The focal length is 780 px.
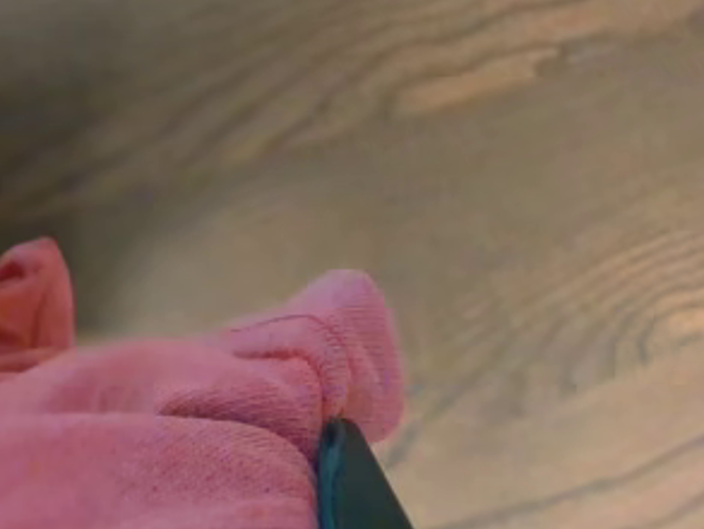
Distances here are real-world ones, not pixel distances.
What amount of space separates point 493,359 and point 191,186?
0.189 m

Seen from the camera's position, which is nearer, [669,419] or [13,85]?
[13,85]

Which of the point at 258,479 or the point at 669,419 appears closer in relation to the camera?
the point at 258,479

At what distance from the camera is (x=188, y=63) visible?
0.423m

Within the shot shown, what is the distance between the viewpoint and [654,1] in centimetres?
51.6

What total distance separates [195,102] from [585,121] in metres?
0.237

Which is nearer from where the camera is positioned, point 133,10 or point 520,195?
point 133,10

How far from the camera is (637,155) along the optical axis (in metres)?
0.487

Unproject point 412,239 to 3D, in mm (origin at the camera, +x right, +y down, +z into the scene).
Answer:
(33, -15, 438)

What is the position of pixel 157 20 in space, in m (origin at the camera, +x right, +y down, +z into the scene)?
(-0.110, -0.137, 0.423)

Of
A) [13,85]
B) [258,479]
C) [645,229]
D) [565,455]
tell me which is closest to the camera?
[258,479]

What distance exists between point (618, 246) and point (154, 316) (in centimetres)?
27.1

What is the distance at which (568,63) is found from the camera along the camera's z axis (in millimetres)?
488

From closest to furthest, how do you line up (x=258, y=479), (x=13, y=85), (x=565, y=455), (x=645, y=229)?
(x=258, y=479)
(x=13, y=85)
(x=565, y=455)
(x=645, y=229)

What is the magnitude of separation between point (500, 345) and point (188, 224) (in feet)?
0.598

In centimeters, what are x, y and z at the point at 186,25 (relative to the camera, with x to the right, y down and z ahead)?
(-9.4, -13.5, 42.7)

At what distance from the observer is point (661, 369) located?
1.518 ft

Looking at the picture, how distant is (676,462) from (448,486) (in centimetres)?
13.5

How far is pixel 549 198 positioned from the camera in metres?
0.466

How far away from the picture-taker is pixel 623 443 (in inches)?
17.61

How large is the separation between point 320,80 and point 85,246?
161 mm

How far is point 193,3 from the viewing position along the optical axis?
430 millimetres

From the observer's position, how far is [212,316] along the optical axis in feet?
1.317
